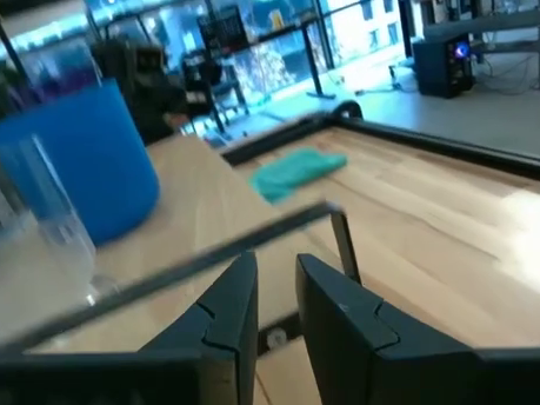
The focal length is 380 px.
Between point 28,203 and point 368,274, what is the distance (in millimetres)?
307

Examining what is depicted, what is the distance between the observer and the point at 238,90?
4.708 meters

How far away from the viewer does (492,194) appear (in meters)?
0.443

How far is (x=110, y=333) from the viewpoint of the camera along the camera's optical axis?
161mm

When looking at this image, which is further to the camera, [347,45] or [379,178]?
[347,45]

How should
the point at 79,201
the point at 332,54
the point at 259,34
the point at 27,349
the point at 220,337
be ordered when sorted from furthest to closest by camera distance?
the point at 332,54
the point at 259,34
the point at 79,201
the point at 27,349
the point at 220,337

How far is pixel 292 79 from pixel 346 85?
689 millimetres

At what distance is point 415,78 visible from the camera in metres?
3.985

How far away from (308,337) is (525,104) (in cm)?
359.3

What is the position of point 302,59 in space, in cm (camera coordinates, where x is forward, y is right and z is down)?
(484.6, 40.8, -180.0)

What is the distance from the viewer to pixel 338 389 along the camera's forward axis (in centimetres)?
7.7

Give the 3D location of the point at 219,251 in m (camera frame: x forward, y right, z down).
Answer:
(0.129, -0.017, 0.017)

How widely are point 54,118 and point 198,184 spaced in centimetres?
11.5

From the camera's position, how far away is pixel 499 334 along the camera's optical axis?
283mm

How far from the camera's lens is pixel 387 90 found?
4455 millimetres

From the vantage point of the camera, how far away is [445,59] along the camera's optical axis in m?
3.490

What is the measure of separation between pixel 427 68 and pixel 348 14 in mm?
1633

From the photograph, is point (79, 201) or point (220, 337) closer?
point (220, 337)

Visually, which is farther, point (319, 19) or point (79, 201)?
point (319, 19)

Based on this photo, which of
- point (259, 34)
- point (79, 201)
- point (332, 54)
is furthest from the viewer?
point (332, 54)

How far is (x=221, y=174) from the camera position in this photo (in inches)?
12.00

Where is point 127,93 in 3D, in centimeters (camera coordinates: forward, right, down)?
(52.4, -20.0, -15.2)

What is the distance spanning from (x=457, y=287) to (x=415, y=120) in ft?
10.910
